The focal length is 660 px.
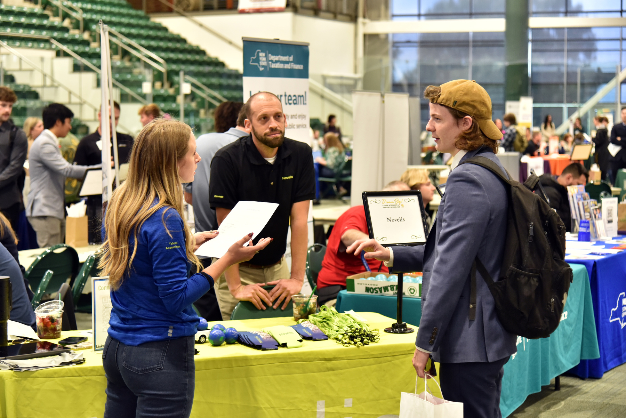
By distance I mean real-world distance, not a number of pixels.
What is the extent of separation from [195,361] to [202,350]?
12 cm

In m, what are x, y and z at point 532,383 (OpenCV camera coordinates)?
(1.16, 0.92, 3.49)

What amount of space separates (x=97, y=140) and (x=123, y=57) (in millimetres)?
8516

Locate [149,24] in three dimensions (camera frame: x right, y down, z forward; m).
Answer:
(-4.12, -4.65, 16.66)

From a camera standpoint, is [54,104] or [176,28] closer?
[54,104]

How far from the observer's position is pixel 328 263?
387cm

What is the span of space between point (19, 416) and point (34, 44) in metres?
11.5

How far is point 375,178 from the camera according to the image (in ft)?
19.8

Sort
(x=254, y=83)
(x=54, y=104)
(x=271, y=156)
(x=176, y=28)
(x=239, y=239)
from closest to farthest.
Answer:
(x=239, y=239) → (x=271, y=156) → (x=254, y=83) → (x=54, y=104) → (x=176, y=28)

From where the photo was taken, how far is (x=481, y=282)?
181 centimetres

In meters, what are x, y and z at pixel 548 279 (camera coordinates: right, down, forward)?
(0.64, 0.19, 1.79)

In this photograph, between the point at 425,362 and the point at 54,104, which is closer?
the point at 425,362

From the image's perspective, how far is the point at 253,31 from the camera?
1659 cm

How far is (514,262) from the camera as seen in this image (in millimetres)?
1781

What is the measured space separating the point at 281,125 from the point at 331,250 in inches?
40.2

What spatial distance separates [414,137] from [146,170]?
22.7ft

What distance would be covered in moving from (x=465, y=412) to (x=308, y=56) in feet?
12.0

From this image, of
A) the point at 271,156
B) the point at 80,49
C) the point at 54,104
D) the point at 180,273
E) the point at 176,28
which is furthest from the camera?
the point at 176,28

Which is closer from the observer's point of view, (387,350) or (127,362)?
(127,362)

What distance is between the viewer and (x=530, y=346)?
344 cm

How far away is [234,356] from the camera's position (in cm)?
230

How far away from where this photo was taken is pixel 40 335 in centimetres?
249

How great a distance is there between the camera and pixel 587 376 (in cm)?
407
